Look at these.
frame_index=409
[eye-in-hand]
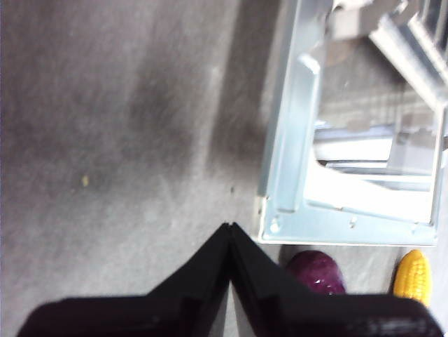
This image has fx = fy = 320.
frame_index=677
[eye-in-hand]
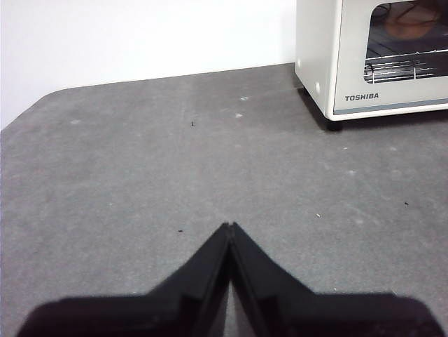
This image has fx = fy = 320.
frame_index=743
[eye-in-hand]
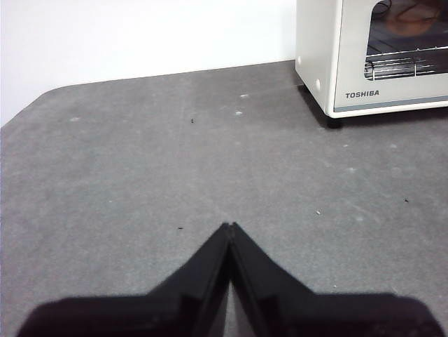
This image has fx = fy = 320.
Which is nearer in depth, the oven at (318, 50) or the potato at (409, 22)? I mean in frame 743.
the potato

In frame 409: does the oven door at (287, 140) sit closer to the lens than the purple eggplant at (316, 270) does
yes

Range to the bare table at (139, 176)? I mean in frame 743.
approx. 0.382m

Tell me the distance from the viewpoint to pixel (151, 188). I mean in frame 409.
approx. 0.152m

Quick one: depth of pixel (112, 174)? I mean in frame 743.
approx. 0.393m

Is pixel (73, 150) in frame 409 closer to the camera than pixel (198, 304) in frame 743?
no

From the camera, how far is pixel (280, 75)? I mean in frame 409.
approx. 0.140m

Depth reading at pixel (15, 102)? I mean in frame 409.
approx. 0.111m

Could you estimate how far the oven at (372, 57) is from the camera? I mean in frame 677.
approx. 0.365m

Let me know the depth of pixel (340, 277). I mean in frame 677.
approx. 0.244m

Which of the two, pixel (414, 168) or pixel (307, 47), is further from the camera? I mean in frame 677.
pixel (307, 47)

